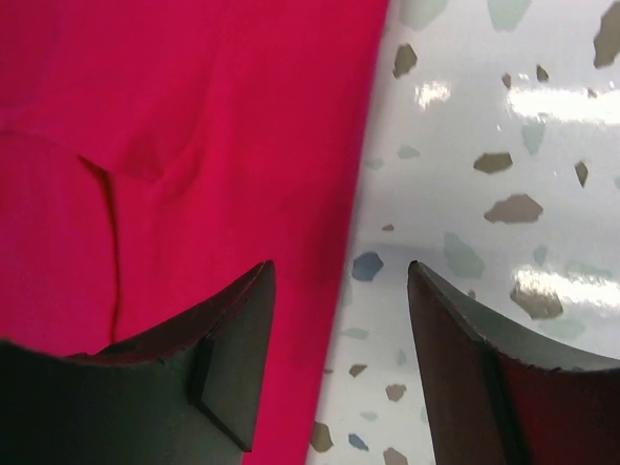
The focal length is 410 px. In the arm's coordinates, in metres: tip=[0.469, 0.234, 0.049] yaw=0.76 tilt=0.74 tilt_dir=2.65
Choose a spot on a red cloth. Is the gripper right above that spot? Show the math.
Red cloth: pixel (185, 98)
Going straight down, the gripper lands at: (361, 246)
Offset right in the image ≈ -0.075 m
Offset up in the image ≈ 0.065 m
Image right, in the arm's axes = (cos(yaw), sin(yaw)) = (cos(0.76), sin(0.76)) = (0.725, 0.689)
Image up, in the arm's axes = (-sin(yaw), cos(yaw)) = (-0.689, 0.725)
Move = offset right × image right + offset up × image up = -0.075 × (0.725, 0.689) + 0.065 × (-0.689, 0.725) = (-0.099, -0.005) m
Goal = tip + move = (0.469, 0.234) + (-0.099, -0.005) = (0.370, 0.229) m
Length of the move = √((-0.099)² + (-0.005)²) = 0.099 m
Lined up (within 0.02 m)? 0.099 ≥ 0.02, so no
